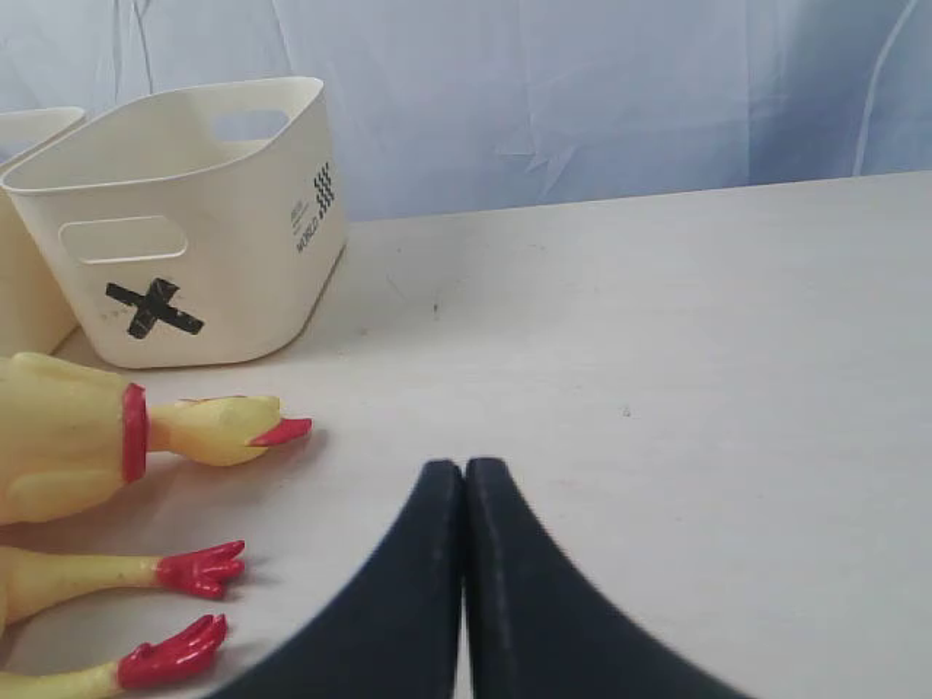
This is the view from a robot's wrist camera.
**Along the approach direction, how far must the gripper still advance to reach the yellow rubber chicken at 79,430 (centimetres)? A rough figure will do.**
~20 cm.

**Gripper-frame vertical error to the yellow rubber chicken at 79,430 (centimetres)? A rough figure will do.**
Down 9 cm.

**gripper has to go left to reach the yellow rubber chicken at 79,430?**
Yes.

